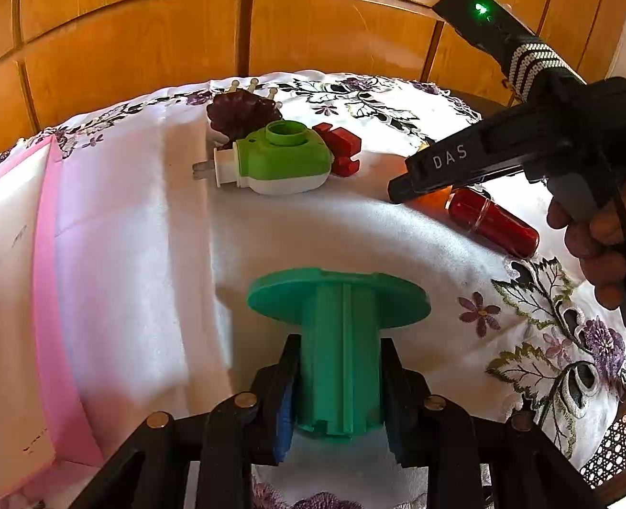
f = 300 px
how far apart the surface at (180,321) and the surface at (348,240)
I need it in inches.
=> That's roughly 4.0 in.
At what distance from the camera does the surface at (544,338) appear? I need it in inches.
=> I'd estimate 5.2 in.
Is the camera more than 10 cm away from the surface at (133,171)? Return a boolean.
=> true
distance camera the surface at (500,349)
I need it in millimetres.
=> Approximately 127 mm.
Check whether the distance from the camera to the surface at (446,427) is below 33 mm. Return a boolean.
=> false
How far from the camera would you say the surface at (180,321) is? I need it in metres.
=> That's 0.124 m.
